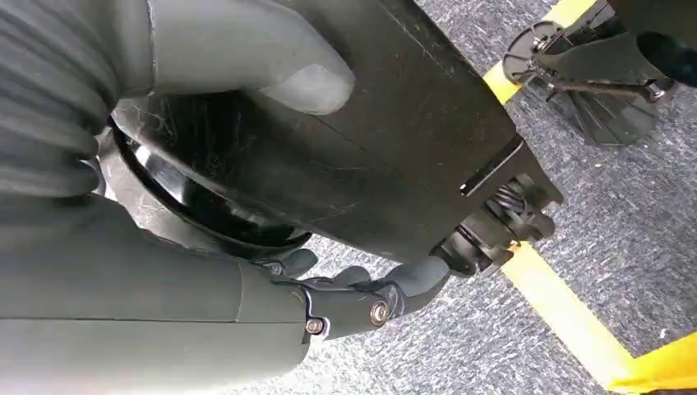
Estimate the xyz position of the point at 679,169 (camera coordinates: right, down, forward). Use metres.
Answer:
(0.443, -0.040, 0.472)

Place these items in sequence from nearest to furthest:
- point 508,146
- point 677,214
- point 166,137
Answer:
point 166,137 → point 508,146 → point 677,214

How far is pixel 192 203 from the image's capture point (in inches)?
5.89

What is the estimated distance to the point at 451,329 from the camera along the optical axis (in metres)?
0.62

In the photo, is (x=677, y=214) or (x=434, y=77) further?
(x=677, y=214)

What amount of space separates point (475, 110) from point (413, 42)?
0.04 meters

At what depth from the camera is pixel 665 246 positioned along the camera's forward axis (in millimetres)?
480

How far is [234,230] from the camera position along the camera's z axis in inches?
6.25

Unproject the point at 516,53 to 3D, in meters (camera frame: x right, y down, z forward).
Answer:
(0.265, -0.232, 0.557)

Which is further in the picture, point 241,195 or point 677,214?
point 677,214

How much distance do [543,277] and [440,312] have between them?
0.590 feet

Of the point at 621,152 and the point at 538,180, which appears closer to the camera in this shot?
the point at 538,180

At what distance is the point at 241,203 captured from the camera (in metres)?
0.14

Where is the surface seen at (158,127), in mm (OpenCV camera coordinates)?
(-66, -25, 122)

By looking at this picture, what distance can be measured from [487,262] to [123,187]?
211mm

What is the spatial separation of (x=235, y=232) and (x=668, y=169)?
1.911 ft

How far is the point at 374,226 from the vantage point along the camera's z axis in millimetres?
174

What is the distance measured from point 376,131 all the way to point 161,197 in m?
0.09

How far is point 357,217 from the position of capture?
0.543ft

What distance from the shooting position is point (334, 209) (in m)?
0.16

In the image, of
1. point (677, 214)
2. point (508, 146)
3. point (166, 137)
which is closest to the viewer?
point (166, 137)

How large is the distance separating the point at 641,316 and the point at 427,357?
329 mm

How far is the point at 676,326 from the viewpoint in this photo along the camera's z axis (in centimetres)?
47.6
